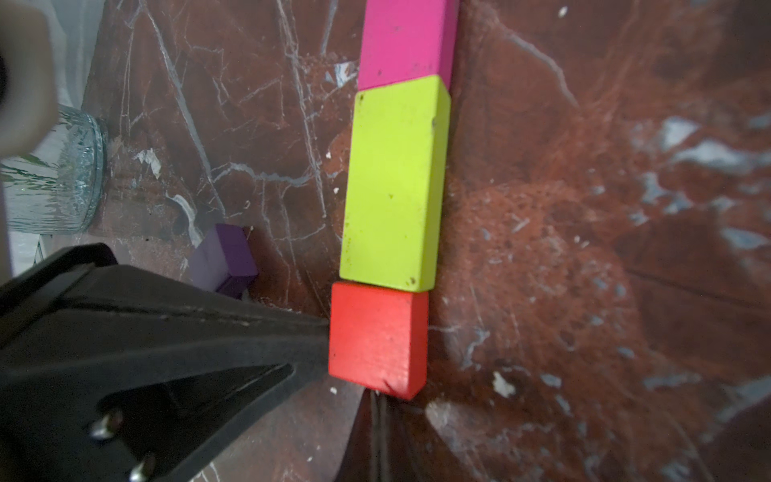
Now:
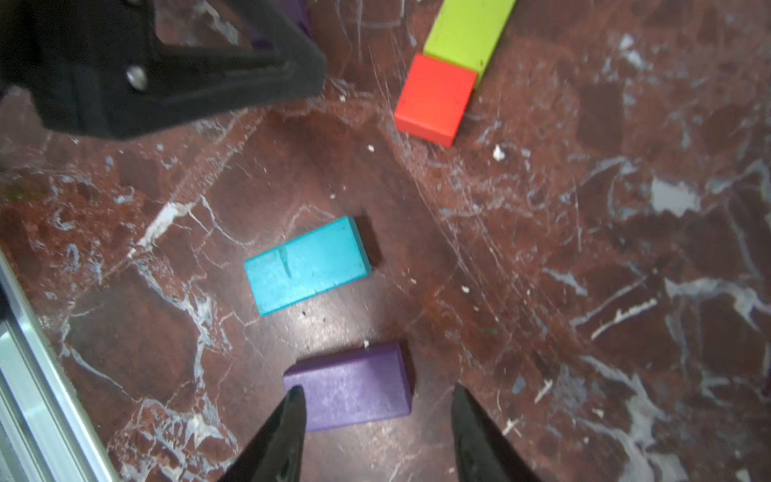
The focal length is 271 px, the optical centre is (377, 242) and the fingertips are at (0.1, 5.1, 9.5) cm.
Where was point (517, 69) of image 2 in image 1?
[484, 241]
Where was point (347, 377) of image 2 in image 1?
out of view
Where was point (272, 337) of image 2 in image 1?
out of view
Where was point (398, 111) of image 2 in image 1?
[331, 368]
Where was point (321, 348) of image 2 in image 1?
out of view
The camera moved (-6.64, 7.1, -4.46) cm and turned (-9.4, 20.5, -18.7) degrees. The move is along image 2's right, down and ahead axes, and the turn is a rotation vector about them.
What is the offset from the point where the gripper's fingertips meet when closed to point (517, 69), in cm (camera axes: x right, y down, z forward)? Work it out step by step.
Match in image 1: (484, 241)
Lens distortion: small, but non-square pixels can throw off triangulation
Depth ≈ 13.4 cm
Right of the camera ≈ 6.9 cm
Down from the camera ≈ -8.0 cm
From the fingertips = (right, down, depth) - fingertips = (6.9, -8.0, 13.4) - (0.1, 5.1, 9.5) = (6.8, -13.1, 3.9) cm
Is that point where the fingertips would close? no
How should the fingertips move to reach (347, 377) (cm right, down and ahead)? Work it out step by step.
Match in image 1: out of view, so can't triangulate
Depth ≈ 13.2 cm
Right of the camera ≈ -1.4 cm
Down from the camera ≈ 6.1 cm
From the fingertips = (right, down, depth) - fingertips = (-1.4, 6.1, 13.2) - (0.1, 5.1, 9.5) = (-1.5, 1.0, 3.7) cm
Is that point where the fingertips would close? no
